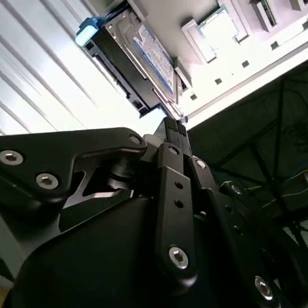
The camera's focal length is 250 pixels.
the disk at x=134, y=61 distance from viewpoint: 18.6 centimetres
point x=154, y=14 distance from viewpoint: 29.6 centimetres
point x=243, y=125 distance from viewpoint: 129.1 centimetres
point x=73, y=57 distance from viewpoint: 33.6 centimetres
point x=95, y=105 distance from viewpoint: 37.5 centimetres
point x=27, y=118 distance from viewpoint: 39.2 centimetres
